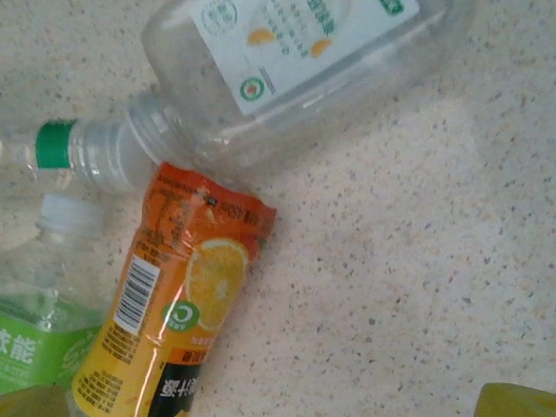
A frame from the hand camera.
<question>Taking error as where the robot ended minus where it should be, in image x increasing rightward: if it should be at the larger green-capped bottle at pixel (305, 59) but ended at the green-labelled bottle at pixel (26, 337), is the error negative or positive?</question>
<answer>Negative.</answer>
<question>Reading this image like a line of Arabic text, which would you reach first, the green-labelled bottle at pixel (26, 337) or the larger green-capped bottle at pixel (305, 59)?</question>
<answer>The larger green-capped bottle.</answer>
